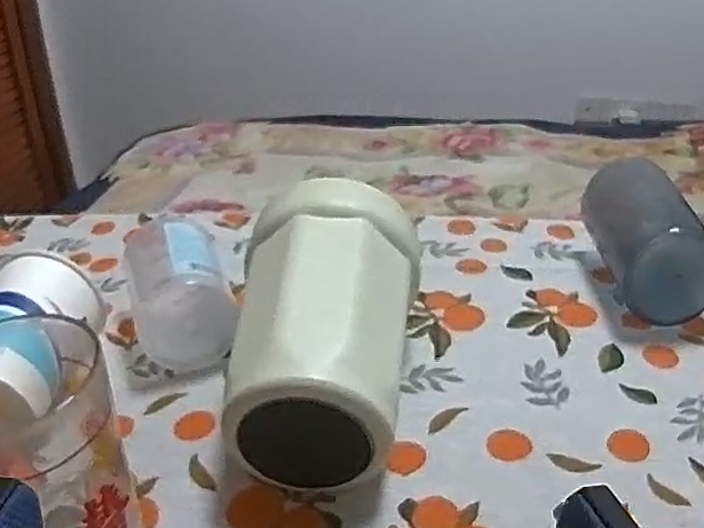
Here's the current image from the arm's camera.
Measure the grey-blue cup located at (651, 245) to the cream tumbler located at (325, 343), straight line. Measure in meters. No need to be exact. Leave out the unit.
0.20
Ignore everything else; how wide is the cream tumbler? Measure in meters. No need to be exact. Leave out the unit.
0.07
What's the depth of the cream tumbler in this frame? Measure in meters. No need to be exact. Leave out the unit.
0.27
